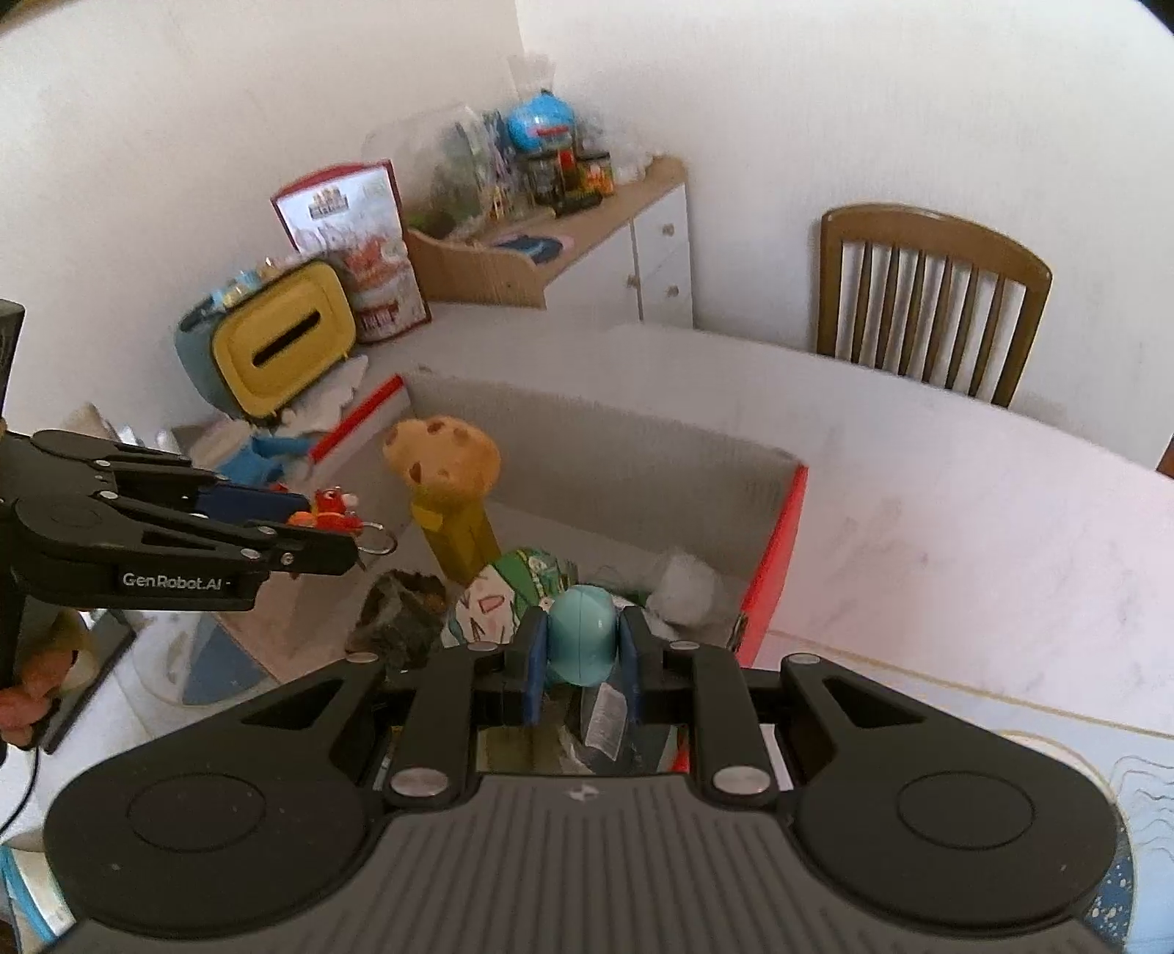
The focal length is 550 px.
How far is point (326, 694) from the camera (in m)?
0.076
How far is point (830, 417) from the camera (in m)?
0.433
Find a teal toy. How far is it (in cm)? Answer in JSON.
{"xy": [585, 643], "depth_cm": 12.3}
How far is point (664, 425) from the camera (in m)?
0.290
